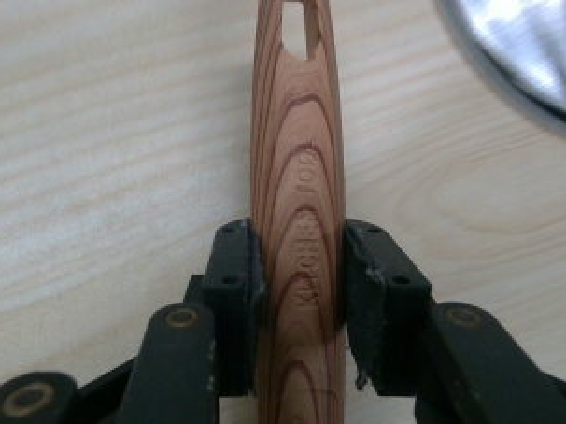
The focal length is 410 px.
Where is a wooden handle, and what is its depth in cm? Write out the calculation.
Location: (296, 129)
Endpoints: (254, 223), (342, 223)
Size in the image = 342 - 254 = 88 px
Physical size ≈ 2.1 cm
Distance = focal length × physical size / size in the image = 410 × 2.1 / 88 = 9.8 cm
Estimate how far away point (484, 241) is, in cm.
14.3
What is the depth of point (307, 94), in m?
0.09
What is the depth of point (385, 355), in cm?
7.6
